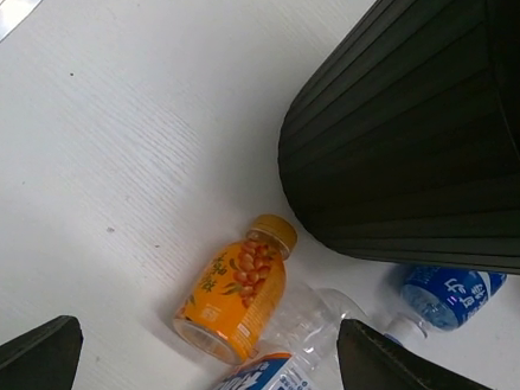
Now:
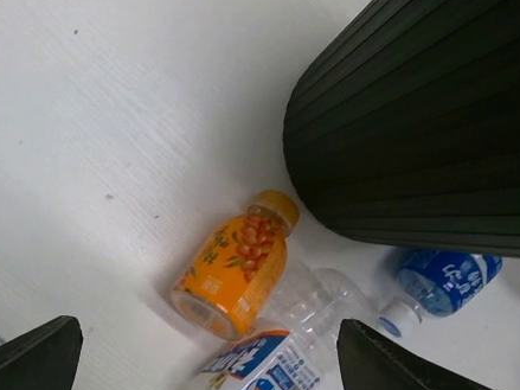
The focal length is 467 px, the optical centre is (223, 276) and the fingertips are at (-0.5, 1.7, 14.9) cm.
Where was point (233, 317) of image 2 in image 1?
[234, 343]
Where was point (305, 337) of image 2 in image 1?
[307, 359]
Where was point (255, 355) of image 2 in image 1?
[258, 378]
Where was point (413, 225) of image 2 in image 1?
[406, 246]
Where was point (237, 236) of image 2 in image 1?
[234, 263]
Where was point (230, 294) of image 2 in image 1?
[229, 321]
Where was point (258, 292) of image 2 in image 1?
[258, 316]
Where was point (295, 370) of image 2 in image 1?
out of view
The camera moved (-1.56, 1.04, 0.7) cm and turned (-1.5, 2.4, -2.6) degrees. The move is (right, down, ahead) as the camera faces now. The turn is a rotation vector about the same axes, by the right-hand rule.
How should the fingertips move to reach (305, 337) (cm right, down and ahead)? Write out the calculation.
Match in image 1: (307, 359)
Lens distortion: small
With the camera's turn undone = (307, 359) rotated by (1.5, -2.4, 2.6) degrees = (283, 349)
Shift in x = 283 - 305 = -22 px
Pixels from centre = 283 - 223 = 60 px
Depth = (focal length * move right - pixels from centre * move ahead) / shift = (467 * (-1.56) - 60 * 0.7) / (-22) = (-728.52 - 42) / (-22) = -770.52 / (-22) = 35.0 cm
Right of the camera = (x - centre x) * depth / focal length = (305 - 223) * 35.0 / 467 = 6.1 cm
Down from the camera = (y - centre y) * depth / focal length = (337 - 276) * 35.0 / 467 = 4.6 cm
Offset = (right, down, depth) - fingertips = (6.1, 4.6, 35.0) - (-0.5, 1.7, 14.9) = (6.6, 2.9, 20.1) cm
Between the fingers? no
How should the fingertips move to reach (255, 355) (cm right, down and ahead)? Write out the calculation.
Match in image 1: (258, 378)
Lens distortion: small
With the camera's turn undone = (258, 378) rotated by (1.5, -2.4, 2.6) degrees = (234, 366)
Shift in x = 234 - 255 = -21 px
Pixels from centre = 234 - 223 = 11 px
Depth = (focal length * move right - pixels from centre * move ahead) / shift = (467 * (-1.56) - 11 * 0.7) / (-21) = (-728.52 - 7.7) / (-21) = -736.22 / (-21) = 35.1 cm
Right of the camera = (x - centre x) * depth / focal length = (255 - 223) * 35.1 / 467 = 2.4 cm
Down from the camera = (y - centre y) * depth / focal length = (355 - 276) * 35.1 / 467 = 5.9 cm
Offset = (right, down, depth) - fingertips = (2.4, 5.9, 35.1) - (-0.5, 1.7, 14.9) = (2.9, 4.2, 20.2) cm
Between the fingers? no
